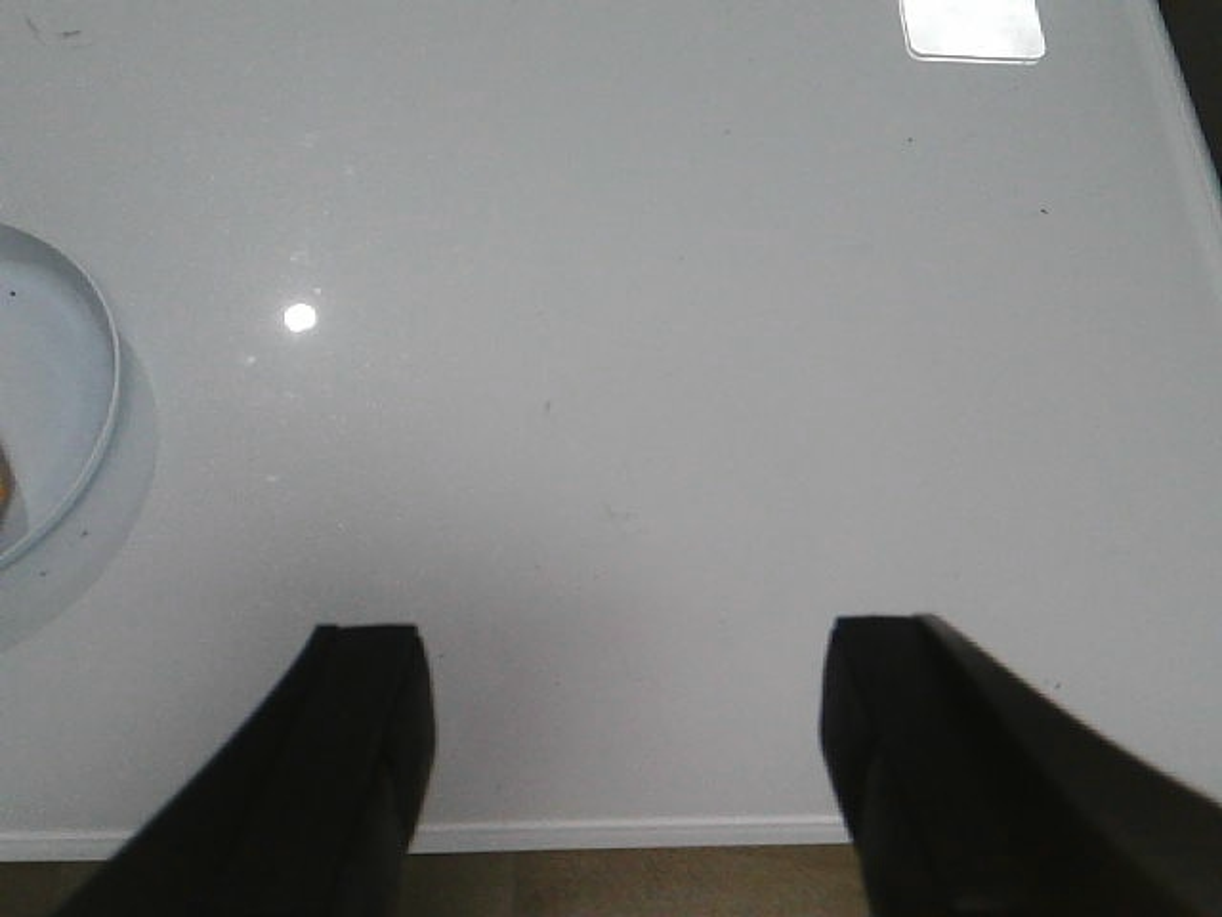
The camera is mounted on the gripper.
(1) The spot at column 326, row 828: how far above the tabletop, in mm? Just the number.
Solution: 306
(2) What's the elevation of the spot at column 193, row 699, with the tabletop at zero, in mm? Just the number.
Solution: 0
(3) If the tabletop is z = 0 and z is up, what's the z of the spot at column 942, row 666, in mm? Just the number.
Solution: 294
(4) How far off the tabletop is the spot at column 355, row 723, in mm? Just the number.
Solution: 296
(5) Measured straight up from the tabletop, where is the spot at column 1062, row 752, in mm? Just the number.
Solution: 310
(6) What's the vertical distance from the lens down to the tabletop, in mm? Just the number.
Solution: 394
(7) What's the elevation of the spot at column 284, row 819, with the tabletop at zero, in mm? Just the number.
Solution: 305
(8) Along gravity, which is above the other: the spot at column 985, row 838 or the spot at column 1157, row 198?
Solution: spot at column 985, row 838
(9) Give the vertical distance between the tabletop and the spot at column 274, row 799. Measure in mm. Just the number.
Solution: 304
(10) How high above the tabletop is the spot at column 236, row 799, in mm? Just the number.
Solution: 303
